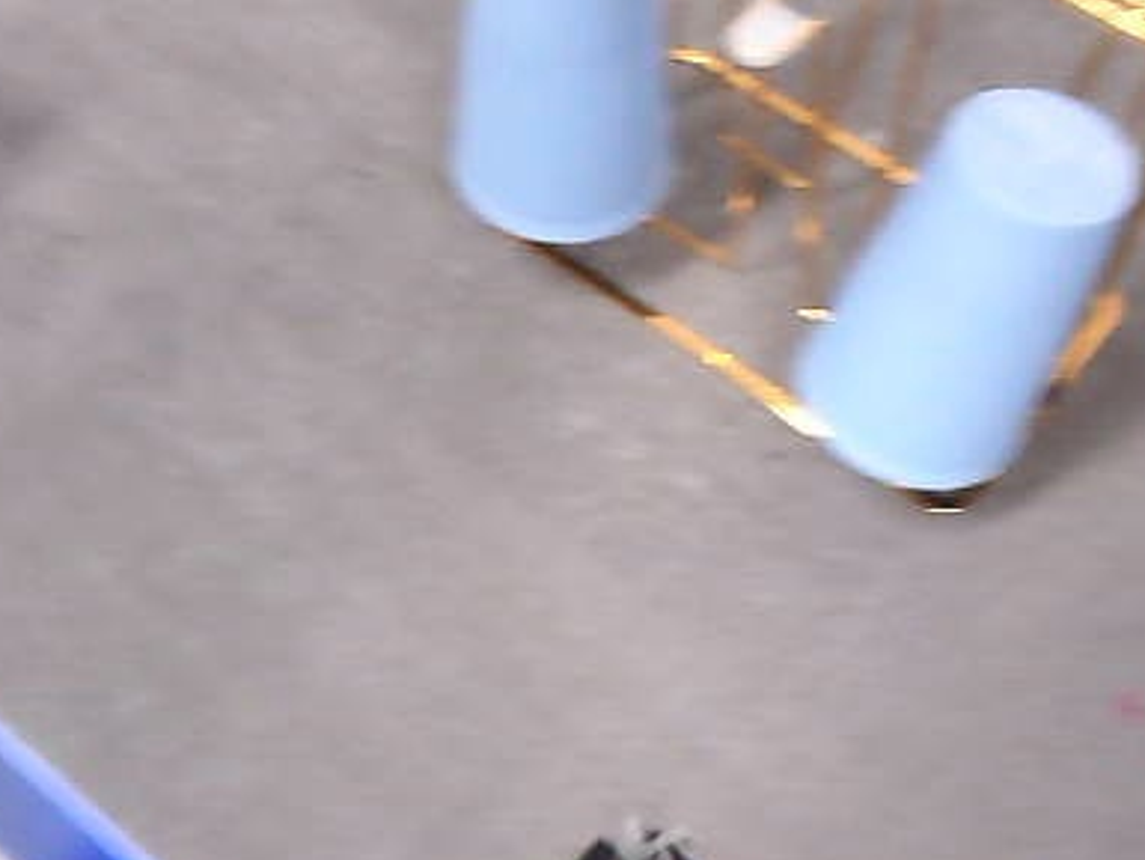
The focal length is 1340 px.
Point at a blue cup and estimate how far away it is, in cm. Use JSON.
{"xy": [566, 117], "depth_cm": 44.7}
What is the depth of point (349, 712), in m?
0.454
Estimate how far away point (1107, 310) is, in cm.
53.2
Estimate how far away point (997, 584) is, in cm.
48.5
